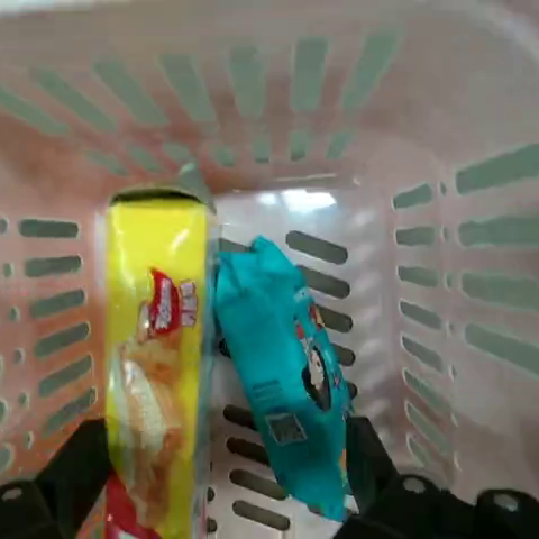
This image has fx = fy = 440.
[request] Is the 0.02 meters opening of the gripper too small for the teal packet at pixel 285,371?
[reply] yep
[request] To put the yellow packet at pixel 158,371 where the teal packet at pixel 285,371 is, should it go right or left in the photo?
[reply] right
